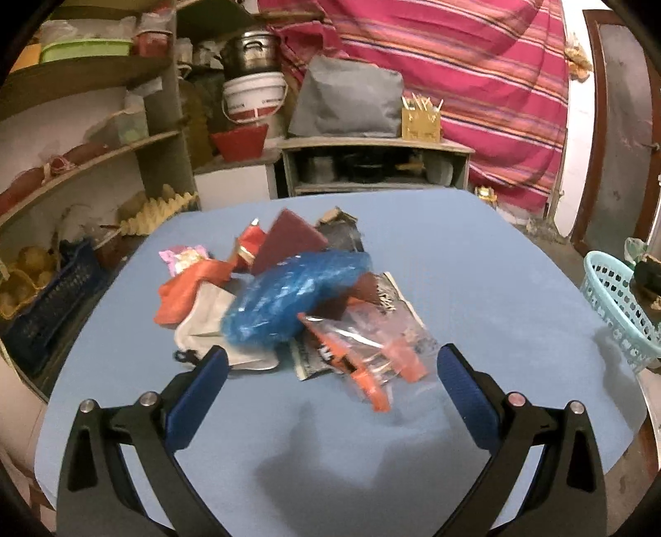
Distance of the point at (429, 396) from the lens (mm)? 170 mm
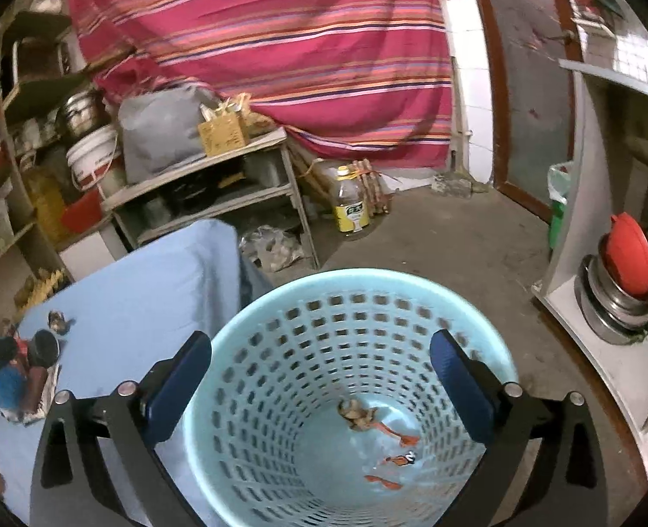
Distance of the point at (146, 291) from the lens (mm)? 349 mm
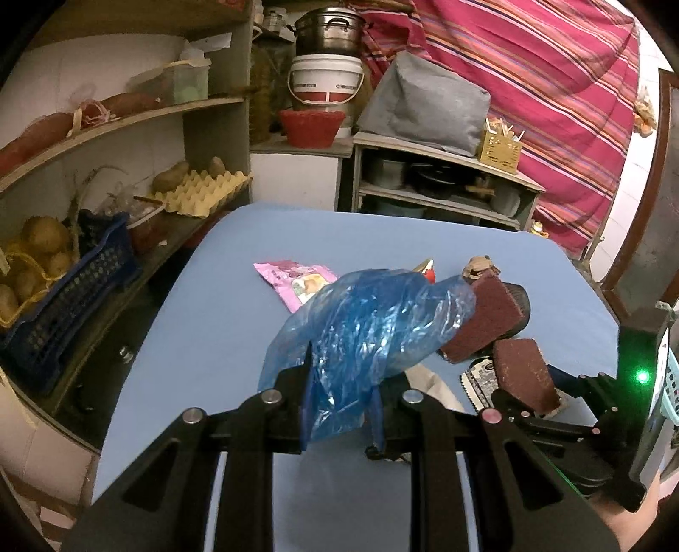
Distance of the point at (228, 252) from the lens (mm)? 344 mm
